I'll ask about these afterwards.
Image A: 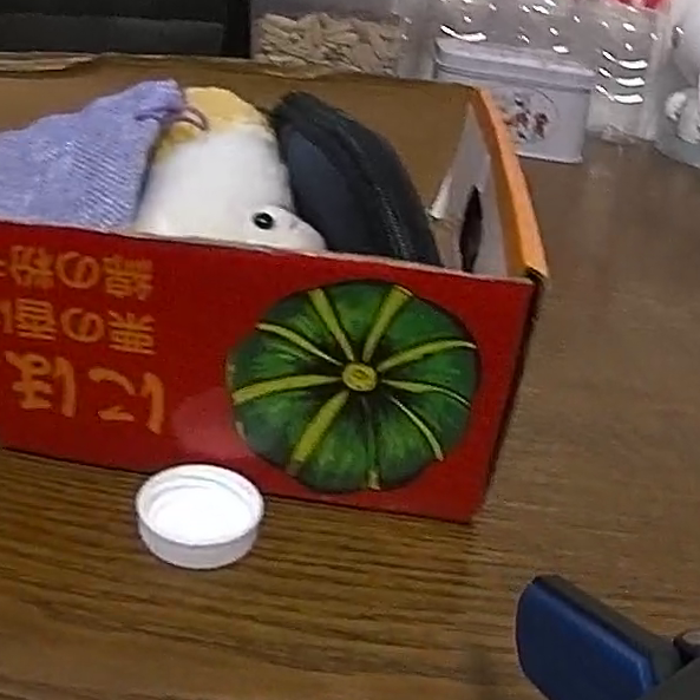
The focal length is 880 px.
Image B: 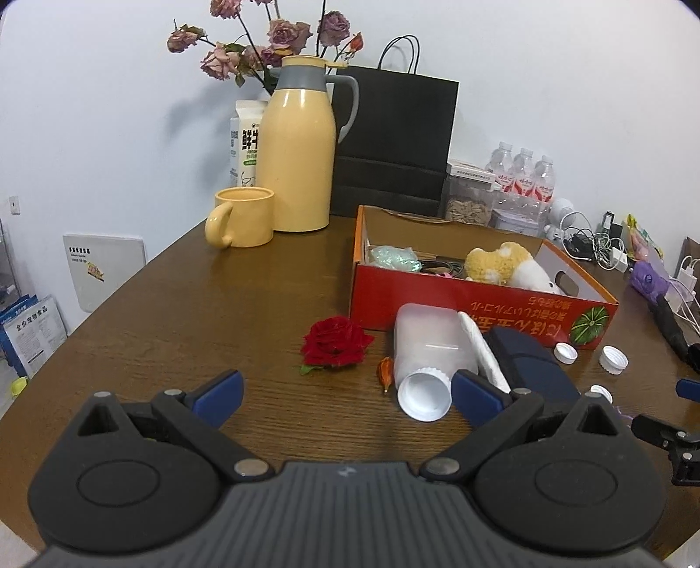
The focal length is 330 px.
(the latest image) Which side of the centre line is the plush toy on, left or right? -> right
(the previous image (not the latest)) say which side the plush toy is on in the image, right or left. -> left
